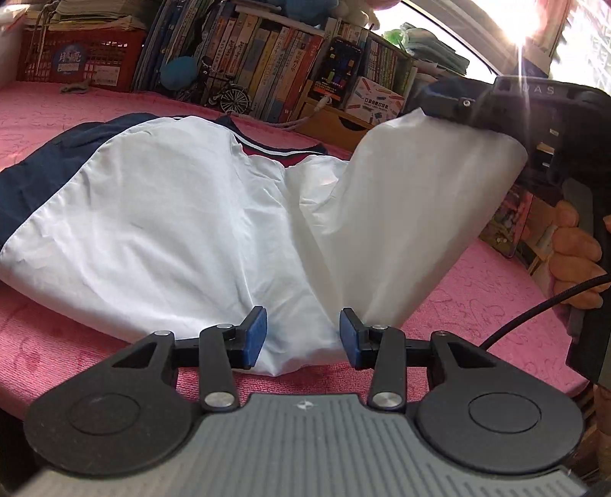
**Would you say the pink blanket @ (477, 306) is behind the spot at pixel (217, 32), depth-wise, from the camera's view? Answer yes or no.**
no

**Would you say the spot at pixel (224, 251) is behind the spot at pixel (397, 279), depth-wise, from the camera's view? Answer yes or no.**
yes

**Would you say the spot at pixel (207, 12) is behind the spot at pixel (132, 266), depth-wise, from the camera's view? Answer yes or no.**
yes

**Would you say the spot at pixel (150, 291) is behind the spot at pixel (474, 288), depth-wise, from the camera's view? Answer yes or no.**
no

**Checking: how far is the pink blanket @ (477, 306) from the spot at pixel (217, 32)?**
66.5 cm

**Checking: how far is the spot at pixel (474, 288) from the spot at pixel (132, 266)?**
39.3 cm

